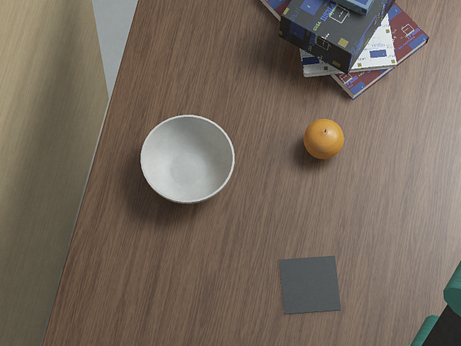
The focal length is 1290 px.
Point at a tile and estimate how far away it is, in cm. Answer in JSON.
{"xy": [310, 285], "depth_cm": 188.2}
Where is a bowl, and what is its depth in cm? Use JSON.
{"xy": [187, 158], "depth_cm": 194.8}
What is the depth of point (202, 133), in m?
1.945
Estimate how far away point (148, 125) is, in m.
1.971
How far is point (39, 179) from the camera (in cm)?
240.1
